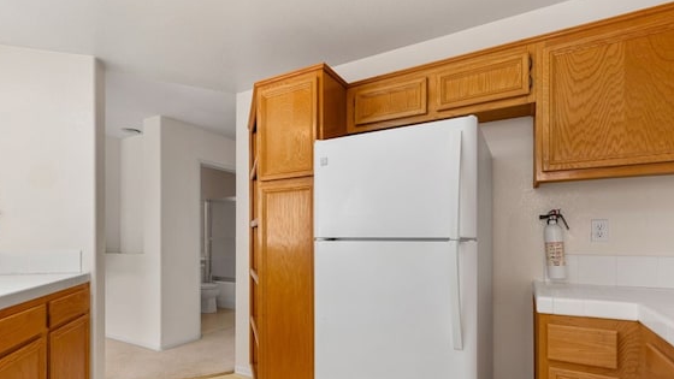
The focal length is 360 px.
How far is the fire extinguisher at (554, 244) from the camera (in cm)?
188.5
